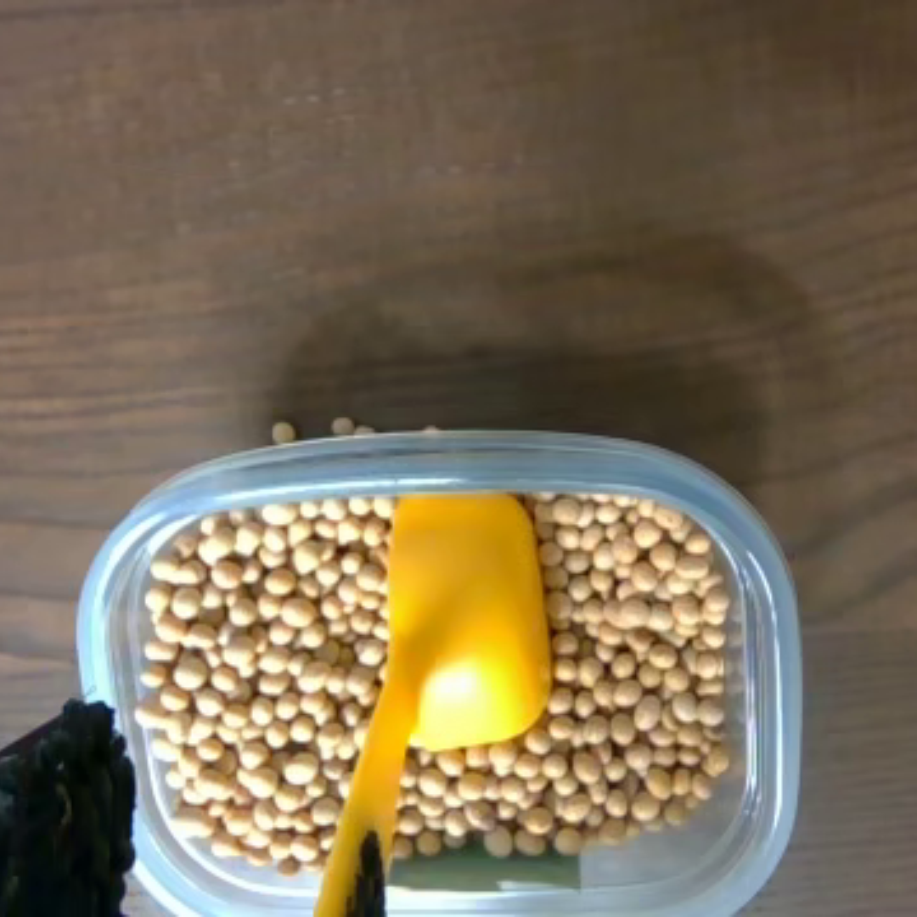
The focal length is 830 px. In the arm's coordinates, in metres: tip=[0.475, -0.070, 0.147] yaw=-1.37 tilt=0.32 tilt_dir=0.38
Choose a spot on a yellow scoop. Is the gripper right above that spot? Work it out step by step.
Yellow scoop: pixel (462, 635)
Going straight down, the gripper lands at: (536, 551)
Gap right in the image ≈ -0.015 m
Gap up in the image ≈ -0.015 m
Image right, in the arm's axes = (cos(yaw), sin(yaw)) = (cos(-1.37), sin(-1.37)) = (0.199, -0.980)
Image up, in the arm's axes = (-sin(yaw), cos(yaw)) = (0.980, 0.199)
Move = gap right × image right + gap up × image up = -0.015 × (0.199, -0.980) + (-0.015) × (0.980, 0.199) = (-0.018, 0.012) m
Goal = tip + move = (0.475, -0.070) + (-0.018, 0.012) = (0.457, -0.058) m
Distance to move = √((-0.018)² + 0.012²) = 0.022 m
Lined up (within 0.02 m)? 0.022 ≥ 0.02, so no
